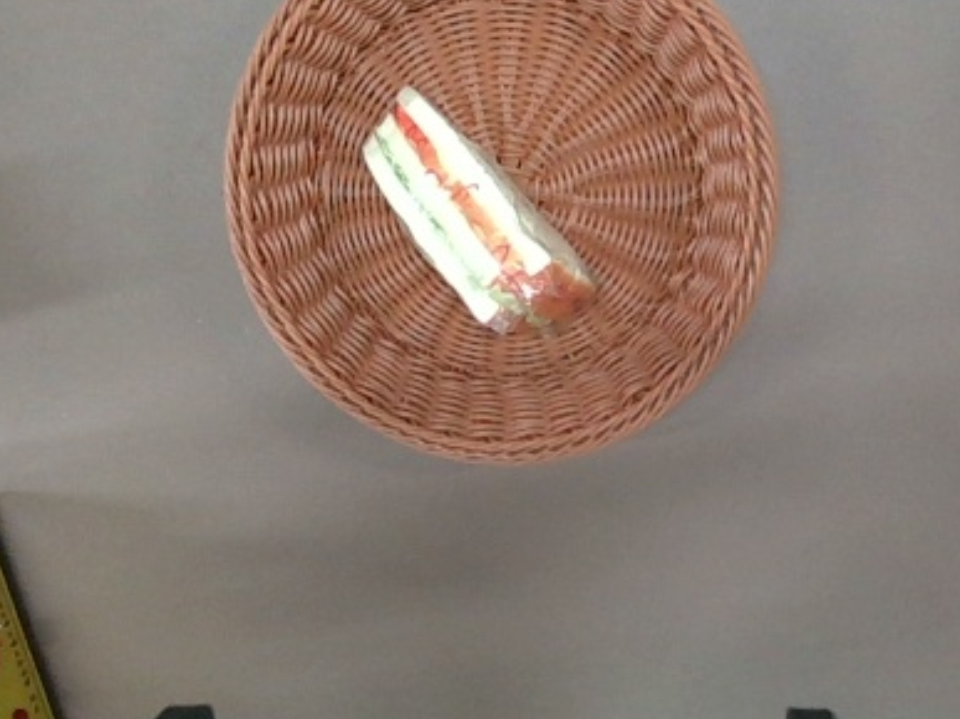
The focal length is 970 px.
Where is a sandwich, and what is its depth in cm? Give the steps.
Position in the image: (472, 219)
Opposite edges: (425, 257), (508, 182)
Apparent size = √((508 - 425)² + (257 - 182)²) = 112 px
Real size ≈ 5.4 cm
Depth = focal length × real size / apparent size = 970 × 5.4 / 112 = 46.8 cm
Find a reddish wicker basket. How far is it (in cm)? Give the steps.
Position in the image: (313, 278)
Opposite edges: (256, 303), (747, 58)
Apparent size = √((747 - 256)² + (303 - 58)²) = 549 px
Real size ≈ 28.9 cm
Depth = focal length × real size / apparent size = 970 × 28.9 / 549 = 51.1 cm
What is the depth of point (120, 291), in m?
0.575
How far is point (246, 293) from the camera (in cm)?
57.6
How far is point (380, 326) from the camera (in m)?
0.569
